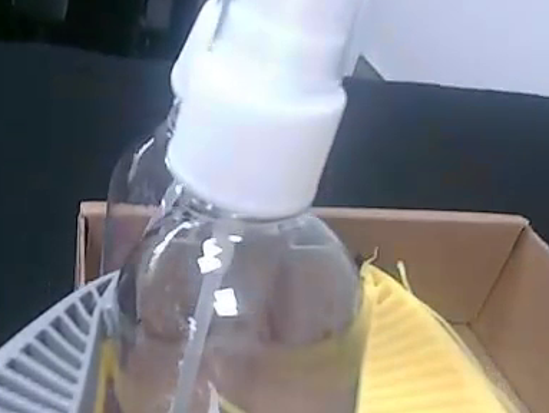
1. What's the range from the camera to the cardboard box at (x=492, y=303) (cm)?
24.9 cm
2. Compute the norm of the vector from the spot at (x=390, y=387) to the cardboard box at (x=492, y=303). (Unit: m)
0.163 m
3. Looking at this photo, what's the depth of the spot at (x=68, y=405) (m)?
0.090 m
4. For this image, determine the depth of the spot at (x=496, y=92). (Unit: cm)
49.3 cm
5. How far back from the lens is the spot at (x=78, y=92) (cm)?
35.1 cm
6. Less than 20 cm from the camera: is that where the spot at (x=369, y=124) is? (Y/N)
N
